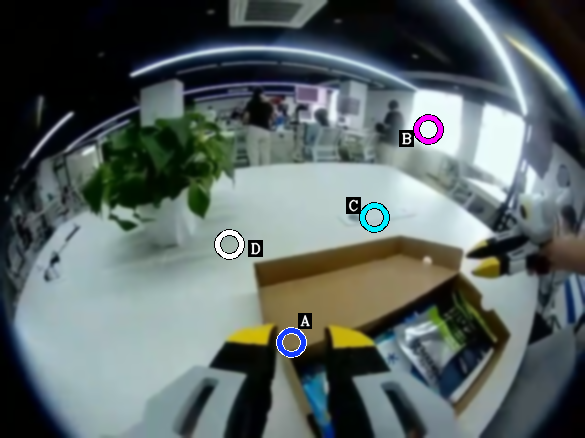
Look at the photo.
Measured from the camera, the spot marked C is 53.2 cm away.
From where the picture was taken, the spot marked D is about 40.4 cm away.
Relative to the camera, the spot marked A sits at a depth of 16.3 cm.
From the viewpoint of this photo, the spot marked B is 339.7 cm away.
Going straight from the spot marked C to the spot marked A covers 45.9 cm.
